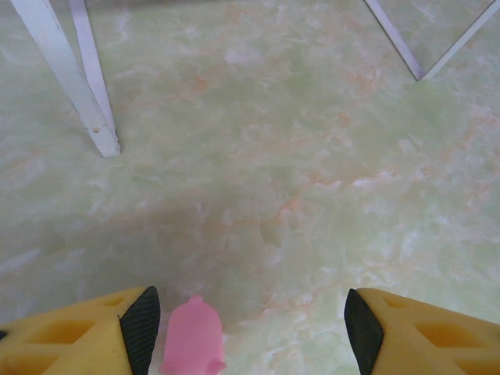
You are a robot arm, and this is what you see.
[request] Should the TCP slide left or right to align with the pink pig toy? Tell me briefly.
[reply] Left for the pink pig toy.
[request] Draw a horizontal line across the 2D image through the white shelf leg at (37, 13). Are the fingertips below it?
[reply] Yes.
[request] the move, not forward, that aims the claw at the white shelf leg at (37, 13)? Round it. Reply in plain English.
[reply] 3 inches to the left and 3 inches up to line up with the white shelf leg at (37, 13).
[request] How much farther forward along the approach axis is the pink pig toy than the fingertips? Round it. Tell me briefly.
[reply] Looks like 1 inch.
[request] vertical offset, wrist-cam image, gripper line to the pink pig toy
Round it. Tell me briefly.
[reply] 3 inches down relative to the gripper axis.
